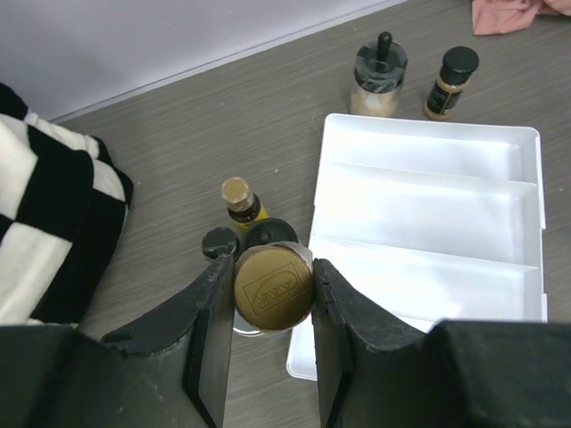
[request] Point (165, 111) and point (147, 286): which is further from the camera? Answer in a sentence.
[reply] Between point (165, 111) and point (147, 286), the greater distance from the camera belongs to point (165, 111).
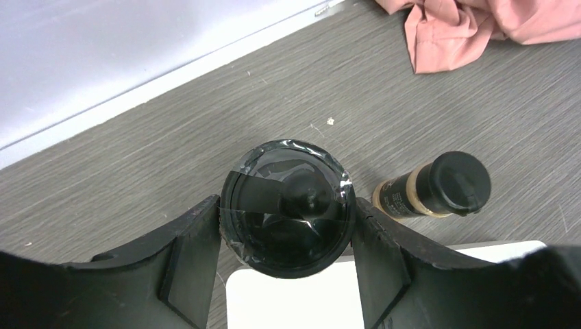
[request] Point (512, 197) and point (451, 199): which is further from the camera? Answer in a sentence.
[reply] Between point (512, 197) and point (451, 199), the greater distance from the camera belongs to point (512, 197).
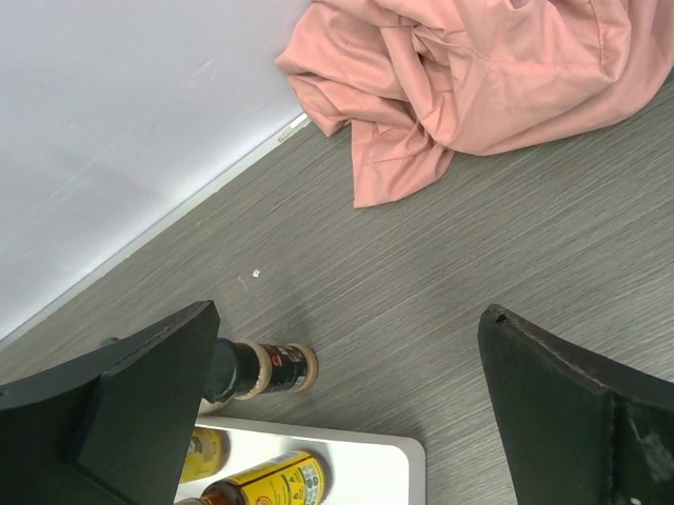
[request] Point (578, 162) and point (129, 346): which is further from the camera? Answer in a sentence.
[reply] Between point (578, 162) and point (129, 346), the greater distance from the camera belongs to point (578, 162).
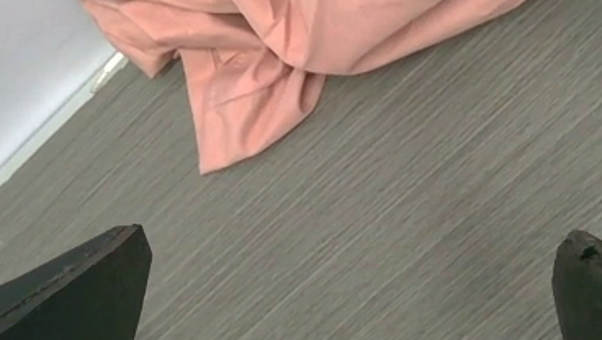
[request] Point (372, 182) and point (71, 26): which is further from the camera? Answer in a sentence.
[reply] Between point (372, 182) and point (71, 26), the greater distance from the camera belongs to point (71, 26).
